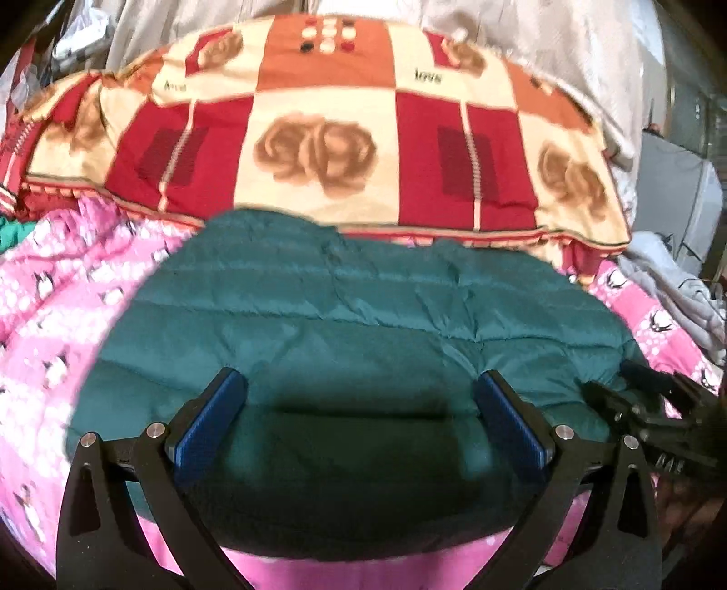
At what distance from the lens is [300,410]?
105 millimetres

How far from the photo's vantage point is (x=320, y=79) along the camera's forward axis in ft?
1.333

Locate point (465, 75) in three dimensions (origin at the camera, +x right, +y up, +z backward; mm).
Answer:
(219, 466, -417)

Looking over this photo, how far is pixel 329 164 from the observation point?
419 mm

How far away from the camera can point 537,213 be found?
0.450 meters

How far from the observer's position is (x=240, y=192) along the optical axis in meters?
0.412

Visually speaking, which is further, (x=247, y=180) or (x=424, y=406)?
(x=247, y=180)

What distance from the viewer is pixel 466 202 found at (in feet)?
1.450

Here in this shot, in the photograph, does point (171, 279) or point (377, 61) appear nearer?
point (171, 279)

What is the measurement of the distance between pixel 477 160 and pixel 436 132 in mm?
92

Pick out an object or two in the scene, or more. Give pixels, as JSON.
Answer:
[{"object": "pink penguin-print blanket", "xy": [55, 291]}, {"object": "teal quilted puffer jacket", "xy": [355, 309]}]

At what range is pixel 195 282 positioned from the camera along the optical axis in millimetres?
143

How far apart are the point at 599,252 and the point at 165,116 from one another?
0.938m

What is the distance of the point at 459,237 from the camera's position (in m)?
0.449

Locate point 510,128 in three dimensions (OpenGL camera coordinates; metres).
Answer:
(0.307, 0.347, -0.436)

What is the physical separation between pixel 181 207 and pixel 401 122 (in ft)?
1.349

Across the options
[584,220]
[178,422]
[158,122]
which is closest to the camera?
[178,422]

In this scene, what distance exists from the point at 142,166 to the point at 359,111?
1.349ft
